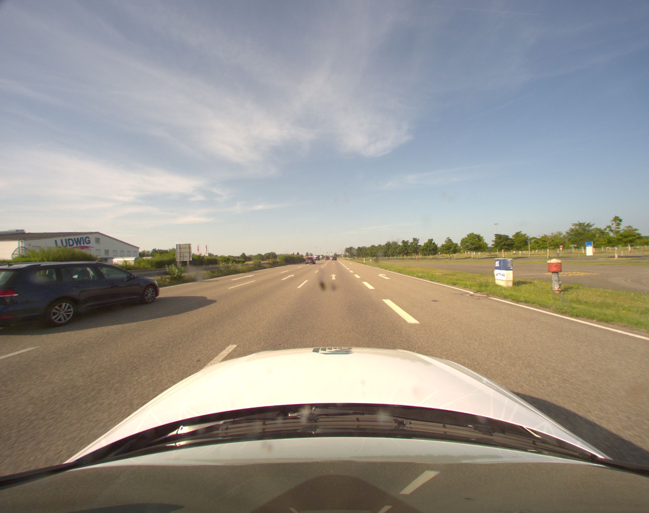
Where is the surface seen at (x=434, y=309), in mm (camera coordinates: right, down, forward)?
(2977, 1516, 6844)

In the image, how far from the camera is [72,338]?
4.74 meters

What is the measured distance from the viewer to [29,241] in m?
38.4

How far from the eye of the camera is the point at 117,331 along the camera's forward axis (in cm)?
514

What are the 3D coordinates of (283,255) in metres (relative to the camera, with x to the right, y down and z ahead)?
(-9.51, 0.01, 51.03)

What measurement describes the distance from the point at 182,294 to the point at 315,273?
1318 centimetres

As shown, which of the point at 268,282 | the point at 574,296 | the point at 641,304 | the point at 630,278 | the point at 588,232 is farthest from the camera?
the point at 588,232

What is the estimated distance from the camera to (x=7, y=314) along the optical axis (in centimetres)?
466

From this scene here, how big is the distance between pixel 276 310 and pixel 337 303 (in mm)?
2041

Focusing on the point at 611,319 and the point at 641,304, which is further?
the point at 641,304

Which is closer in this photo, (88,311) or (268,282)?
(88,311)

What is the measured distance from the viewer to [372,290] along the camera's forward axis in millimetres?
10947

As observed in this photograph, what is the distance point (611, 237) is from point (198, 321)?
54052 mm

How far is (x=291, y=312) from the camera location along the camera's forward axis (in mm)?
6715

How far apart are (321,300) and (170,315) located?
4.47 meters

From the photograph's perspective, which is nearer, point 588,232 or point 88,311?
point 88,311

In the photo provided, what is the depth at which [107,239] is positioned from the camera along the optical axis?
55557 millimetres

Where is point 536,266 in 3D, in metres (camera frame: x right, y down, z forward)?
(28.23, 1.50, 33.09)

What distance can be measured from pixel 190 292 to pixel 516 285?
15.2 metres

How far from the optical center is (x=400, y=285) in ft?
41.5

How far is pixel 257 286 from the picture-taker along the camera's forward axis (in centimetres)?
1275

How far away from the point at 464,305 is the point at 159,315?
8801 millimetres

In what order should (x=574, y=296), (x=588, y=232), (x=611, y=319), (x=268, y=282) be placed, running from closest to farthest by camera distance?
(x=611, y=319), (x=574, y=296), (x=268, y=282), (x=588, y=232)
